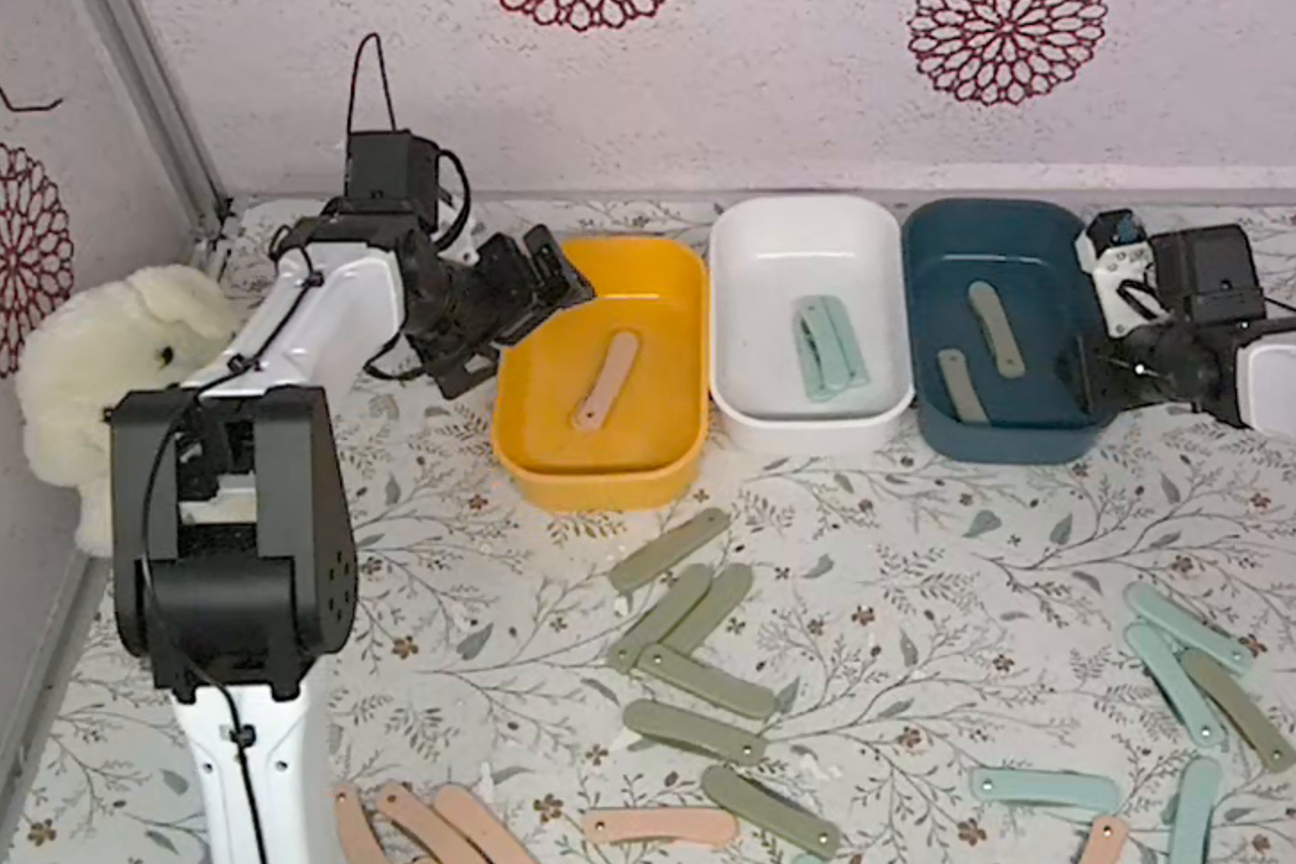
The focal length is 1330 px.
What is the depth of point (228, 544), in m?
0.608
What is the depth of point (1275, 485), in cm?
104.4
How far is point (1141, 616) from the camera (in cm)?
96.7
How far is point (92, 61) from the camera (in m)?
1.100
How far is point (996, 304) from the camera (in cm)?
115.0
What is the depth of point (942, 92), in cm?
120.2
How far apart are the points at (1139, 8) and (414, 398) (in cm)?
69.3
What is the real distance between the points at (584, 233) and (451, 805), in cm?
53.2
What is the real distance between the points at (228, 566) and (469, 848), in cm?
34.7
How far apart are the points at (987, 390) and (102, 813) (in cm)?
70.7
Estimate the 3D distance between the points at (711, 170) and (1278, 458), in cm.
56.3
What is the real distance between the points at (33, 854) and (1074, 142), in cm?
99.8
